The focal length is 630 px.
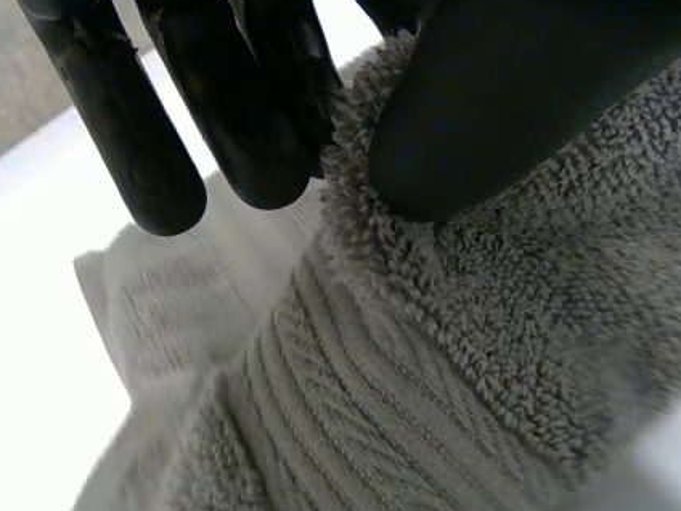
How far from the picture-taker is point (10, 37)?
0.63 m

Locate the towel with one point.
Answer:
(473, 354)

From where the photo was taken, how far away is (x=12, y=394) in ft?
1.07

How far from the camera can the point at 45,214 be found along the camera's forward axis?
491mm

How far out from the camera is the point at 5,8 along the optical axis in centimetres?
61.3

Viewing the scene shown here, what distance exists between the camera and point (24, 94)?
0.65 meters

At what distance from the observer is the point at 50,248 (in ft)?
1.44

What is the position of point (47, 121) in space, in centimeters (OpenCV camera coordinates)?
(-31.7, -14.5, 67.2)

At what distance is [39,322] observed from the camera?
365mm

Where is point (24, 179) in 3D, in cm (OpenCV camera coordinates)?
(-29.2, -7.1, 58.0)

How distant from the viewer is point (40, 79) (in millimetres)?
654
